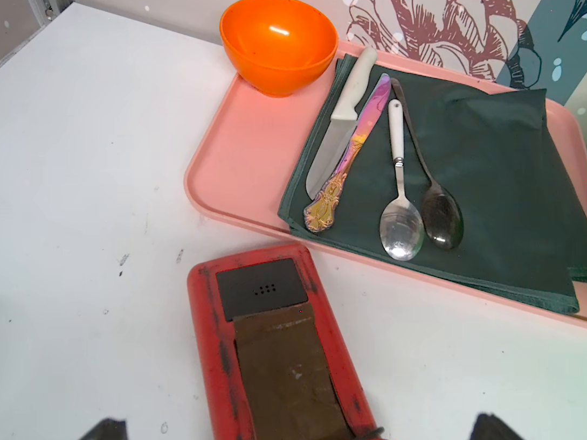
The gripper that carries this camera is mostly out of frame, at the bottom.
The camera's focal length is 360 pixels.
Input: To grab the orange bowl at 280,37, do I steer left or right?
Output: Left for the orange bowl at 280,37.
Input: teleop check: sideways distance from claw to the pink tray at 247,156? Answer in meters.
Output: 0.049 meters left, roughly.
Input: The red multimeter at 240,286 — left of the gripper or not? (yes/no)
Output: Yes
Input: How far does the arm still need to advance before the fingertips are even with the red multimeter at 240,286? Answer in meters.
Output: About 0.127 meters along the axis.
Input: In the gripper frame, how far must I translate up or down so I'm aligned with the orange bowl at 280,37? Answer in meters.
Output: 0.082 meters up in the tool frame.
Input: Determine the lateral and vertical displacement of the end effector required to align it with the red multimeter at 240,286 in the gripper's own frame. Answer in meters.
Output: Move 0.038 meters left and 0.047 meters down.
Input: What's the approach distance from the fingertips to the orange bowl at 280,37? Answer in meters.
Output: The orange bowl at 280,37 is 0.358 meters ahead.
